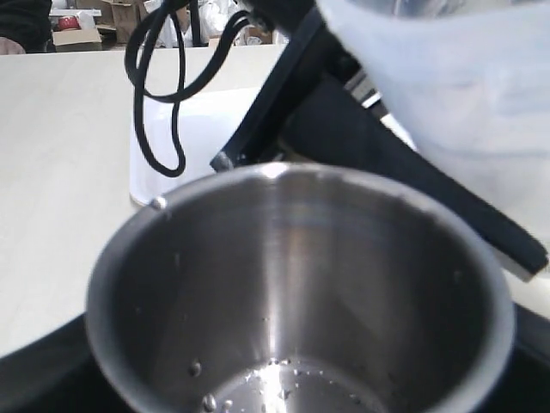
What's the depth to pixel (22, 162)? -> 338 mm
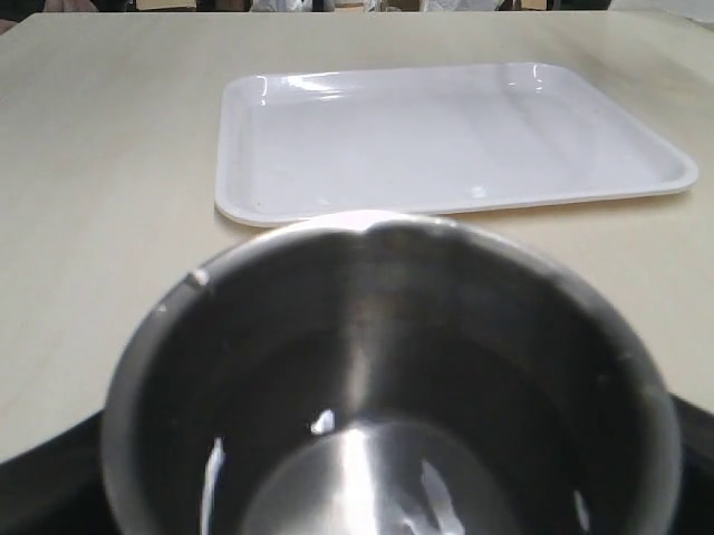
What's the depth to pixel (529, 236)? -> 270 mm
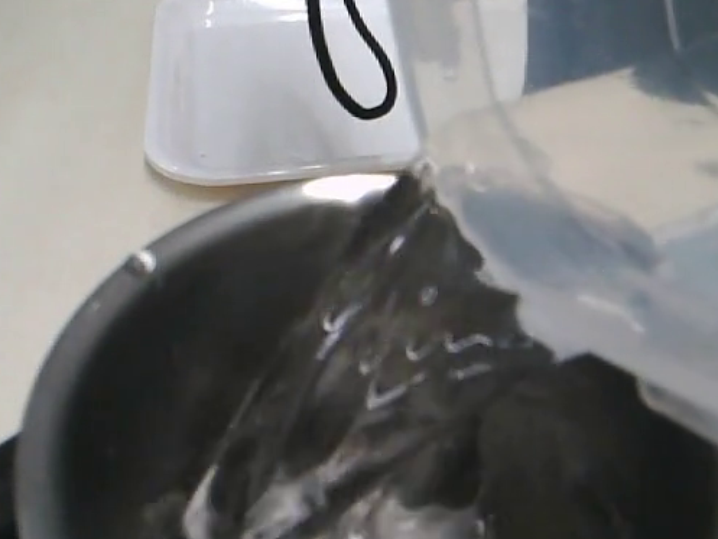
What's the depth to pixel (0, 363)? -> 200 mm
